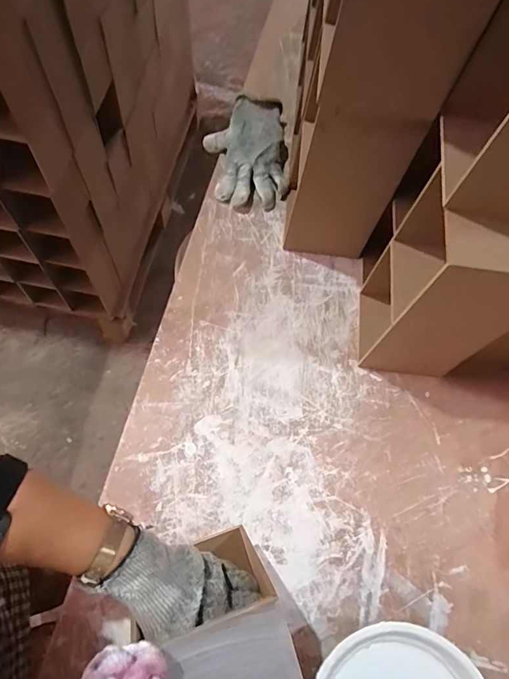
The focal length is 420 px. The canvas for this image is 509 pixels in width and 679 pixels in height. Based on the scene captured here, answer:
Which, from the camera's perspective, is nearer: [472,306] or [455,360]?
[472,306]

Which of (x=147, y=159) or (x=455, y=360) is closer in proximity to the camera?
(x=455, y=360)

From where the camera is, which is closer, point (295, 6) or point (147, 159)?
point (295, 6)

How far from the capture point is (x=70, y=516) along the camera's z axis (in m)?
0.294

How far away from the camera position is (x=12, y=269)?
105.3cm

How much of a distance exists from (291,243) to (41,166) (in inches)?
19.28

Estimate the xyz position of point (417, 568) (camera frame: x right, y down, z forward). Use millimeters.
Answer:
(179, 253, 445)

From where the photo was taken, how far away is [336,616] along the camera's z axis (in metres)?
0.414

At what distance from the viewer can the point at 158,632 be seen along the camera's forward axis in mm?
294

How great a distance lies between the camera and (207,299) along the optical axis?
0.567 m

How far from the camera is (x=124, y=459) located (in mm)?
463

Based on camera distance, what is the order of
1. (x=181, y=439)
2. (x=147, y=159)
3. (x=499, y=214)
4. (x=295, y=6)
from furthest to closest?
1. (x=147, y=159)
2. (x=295, y=6)
3. (x=181, y=439)
4. (x=499, y=214)

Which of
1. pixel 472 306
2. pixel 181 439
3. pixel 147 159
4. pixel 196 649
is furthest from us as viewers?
pixel 147 159

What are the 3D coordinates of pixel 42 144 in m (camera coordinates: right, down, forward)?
(-0.364, -0.329, 0.745)

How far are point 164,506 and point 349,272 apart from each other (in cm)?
39.5

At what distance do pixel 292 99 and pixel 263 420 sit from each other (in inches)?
22.59

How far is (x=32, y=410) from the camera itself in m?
1.181

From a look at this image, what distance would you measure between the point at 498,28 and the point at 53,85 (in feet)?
2.383

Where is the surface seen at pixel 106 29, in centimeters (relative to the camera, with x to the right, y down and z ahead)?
(-29.3, -60.2, 88.6)

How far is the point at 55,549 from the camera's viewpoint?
282 mm

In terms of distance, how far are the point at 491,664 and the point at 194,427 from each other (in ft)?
1.304

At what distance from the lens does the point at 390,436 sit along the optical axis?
1.668ft

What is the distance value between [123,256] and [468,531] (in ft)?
3.349
